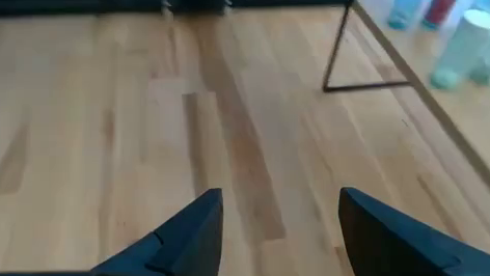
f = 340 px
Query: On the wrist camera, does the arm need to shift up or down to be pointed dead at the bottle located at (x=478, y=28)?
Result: Up.
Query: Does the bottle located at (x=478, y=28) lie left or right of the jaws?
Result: Right.
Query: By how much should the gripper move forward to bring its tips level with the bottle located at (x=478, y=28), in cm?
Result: 17.1 cm.
